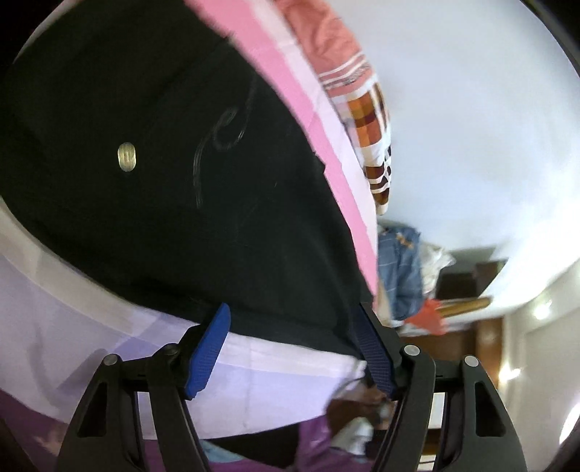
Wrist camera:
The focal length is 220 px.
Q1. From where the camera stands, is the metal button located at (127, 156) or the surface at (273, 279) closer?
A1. The metal button located at (127, 156)

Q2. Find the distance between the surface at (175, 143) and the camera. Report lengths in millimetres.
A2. 101 mm

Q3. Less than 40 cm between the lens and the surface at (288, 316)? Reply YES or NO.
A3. YES

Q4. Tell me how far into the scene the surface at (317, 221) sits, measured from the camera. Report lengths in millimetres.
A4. 271 mm

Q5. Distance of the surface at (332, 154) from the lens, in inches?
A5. 16.6 in

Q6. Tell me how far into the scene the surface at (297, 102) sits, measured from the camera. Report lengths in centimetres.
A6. 30.1 cm

